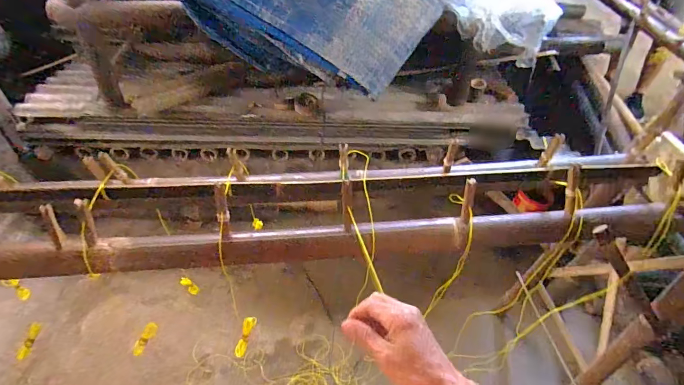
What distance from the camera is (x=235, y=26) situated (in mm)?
1247

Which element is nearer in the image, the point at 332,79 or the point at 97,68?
the point at 332,79

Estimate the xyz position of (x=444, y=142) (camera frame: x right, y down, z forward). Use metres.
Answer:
(0.425, -0.208, 1.532)

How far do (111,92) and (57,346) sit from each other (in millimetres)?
967

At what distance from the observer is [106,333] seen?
1.360 meters

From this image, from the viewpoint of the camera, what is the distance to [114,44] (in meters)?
1.390

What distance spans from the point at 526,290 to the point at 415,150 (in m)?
0.685

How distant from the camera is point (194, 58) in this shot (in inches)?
57.10

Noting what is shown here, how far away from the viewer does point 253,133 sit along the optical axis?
1.547 m

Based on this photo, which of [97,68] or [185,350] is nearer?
[185,350]

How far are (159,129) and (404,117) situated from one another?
3.393ft

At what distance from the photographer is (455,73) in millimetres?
1427

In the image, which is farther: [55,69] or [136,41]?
[55,69]

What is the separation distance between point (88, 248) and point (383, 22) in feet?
3.387

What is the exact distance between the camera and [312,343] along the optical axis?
1.303m

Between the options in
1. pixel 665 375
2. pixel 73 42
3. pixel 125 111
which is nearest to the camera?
pixel 665 375

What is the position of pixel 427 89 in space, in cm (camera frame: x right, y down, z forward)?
(34.0, -40.8, 146.5)

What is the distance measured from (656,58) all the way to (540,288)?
1.852 m

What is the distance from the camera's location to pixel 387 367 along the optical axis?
1.109ft

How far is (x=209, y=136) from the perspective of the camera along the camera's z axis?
158.8 centimetres

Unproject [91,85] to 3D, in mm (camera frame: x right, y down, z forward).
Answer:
(-986, -420, 1450)

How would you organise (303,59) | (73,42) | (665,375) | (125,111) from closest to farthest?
1. (665,375)
2. (303,59)
3. (73,42)
4. (125,111)

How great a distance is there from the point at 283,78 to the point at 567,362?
4.354 ft
